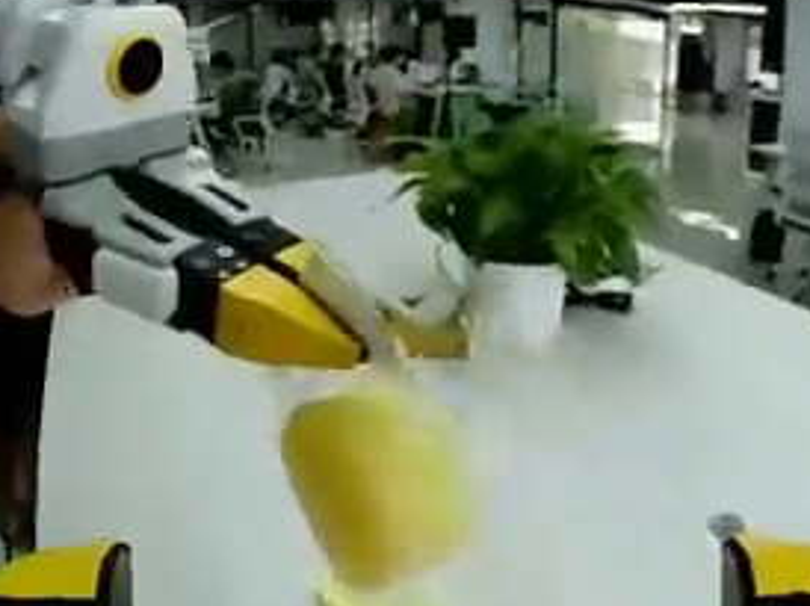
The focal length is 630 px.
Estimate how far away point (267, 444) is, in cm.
65.8
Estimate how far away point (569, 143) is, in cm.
78.5
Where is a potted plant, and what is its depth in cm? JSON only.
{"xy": [545, 196], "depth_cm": 78.5}
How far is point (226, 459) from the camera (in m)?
0.630
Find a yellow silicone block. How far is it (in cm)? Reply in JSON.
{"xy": [373, 462], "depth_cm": 19.5}
